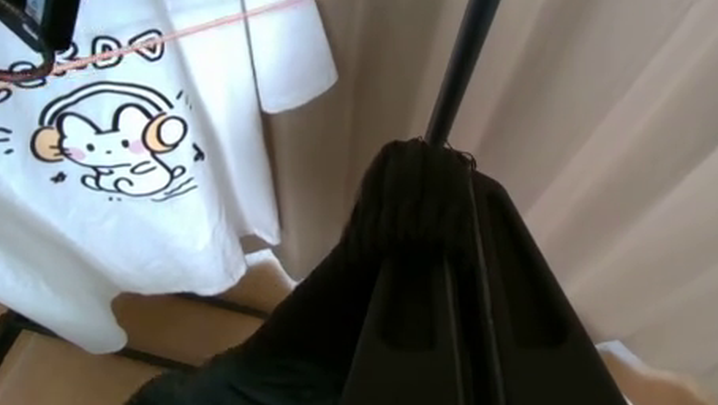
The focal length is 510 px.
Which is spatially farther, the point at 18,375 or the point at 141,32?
the point at 18,375

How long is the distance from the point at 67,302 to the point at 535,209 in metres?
0.693

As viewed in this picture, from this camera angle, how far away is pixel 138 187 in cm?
67.2

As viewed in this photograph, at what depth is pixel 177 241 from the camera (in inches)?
30.99

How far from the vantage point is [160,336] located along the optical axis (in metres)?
1.210

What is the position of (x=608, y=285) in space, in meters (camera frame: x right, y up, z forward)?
(0.489, -0.163, 0.960)

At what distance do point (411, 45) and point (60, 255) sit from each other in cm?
54.2

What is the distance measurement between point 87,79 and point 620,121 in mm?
597

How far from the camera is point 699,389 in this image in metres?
1.254

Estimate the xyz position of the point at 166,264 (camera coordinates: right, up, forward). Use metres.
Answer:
(-0.297, -0.098, 0.844)

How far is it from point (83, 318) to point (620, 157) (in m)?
0.805

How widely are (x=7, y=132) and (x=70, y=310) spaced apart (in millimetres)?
308

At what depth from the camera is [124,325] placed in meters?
1.215

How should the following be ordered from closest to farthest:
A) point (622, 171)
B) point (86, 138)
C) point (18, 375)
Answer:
point (86, 138), point (622, 171), point (18, 375)

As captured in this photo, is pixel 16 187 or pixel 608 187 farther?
pixel 608 187

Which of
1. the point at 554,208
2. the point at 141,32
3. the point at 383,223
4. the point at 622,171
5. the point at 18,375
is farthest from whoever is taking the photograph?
the point at 18,375

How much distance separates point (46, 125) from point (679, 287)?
1.017 metres

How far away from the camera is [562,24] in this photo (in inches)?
22.41

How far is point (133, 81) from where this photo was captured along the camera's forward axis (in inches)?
21.71

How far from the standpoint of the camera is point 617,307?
1039 millimetres

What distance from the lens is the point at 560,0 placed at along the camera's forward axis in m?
0.555

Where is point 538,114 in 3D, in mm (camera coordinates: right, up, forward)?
(243, 119, 677)

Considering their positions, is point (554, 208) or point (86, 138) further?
point (554, 208)
